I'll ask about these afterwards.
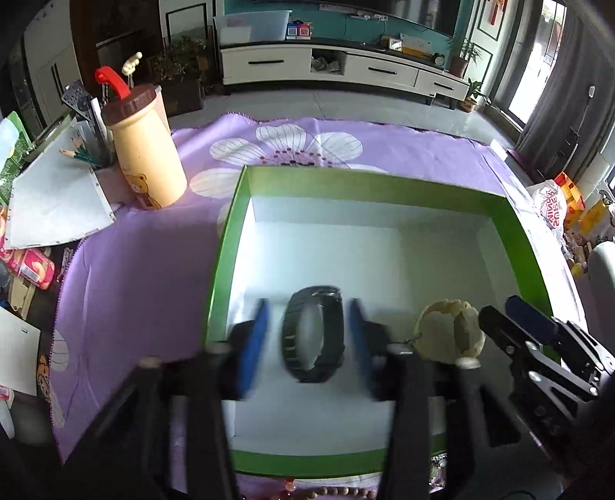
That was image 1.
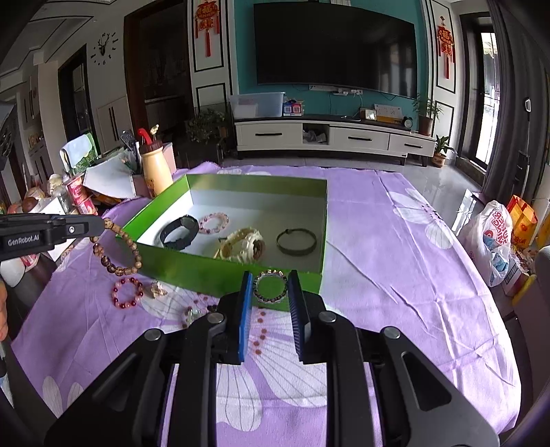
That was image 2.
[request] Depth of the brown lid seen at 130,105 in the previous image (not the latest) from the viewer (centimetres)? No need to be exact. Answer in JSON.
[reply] {"estimate_cm": 14}
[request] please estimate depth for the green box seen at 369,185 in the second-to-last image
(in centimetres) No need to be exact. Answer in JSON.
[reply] {"estimate_cm": 19}
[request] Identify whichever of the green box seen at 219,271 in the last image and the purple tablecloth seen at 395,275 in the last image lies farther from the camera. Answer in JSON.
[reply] {"estimate": "purple tablecloth"}
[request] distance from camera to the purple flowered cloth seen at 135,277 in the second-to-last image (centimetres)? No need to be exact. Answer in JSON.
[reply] {"estimate_cm": 19}
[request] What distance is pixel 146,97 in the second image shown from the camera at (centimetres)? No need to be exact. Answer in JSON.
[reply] {"estimate_cm": 270}
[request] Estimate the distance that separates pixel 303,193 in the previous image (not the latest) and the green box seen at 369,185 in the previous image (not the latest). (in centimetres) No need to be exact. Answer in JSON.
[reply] {"estimate_cm": 6}
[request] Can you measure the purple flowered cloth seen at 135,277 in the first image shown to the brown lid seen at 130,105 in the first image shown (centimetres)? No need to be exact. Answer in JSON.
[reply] {"estimate_cm": 17}
